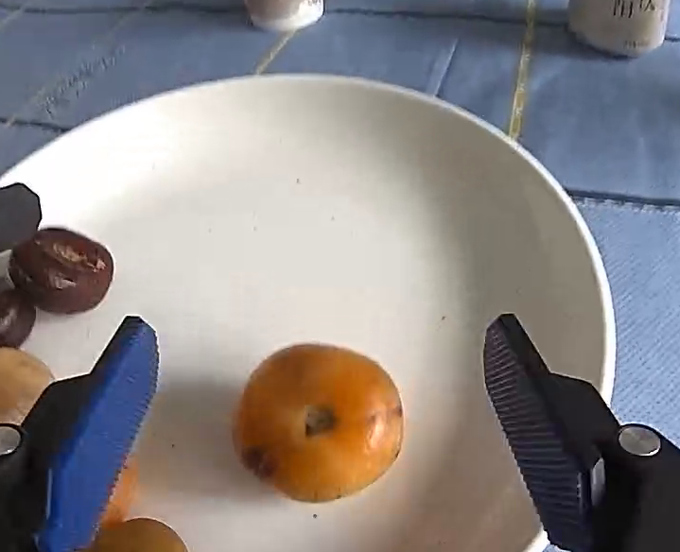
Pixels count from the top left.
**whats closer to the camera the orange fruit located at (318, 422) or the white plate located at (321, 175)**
The orange fruit

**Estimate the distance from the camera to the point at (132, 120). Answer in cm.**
About 25.9 cm

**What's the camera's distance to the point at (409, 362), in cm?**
About 19.4 cm

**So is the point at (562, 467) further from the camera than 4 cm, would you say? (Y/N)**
Y

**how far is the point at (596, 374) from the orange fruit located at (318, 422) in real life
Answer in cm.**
About 7.5 cm

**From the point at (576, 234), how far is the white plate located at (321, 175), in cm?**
About 11.8 cm

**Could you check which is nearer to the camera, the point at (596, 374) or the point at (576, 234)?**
The point at (596, 374)

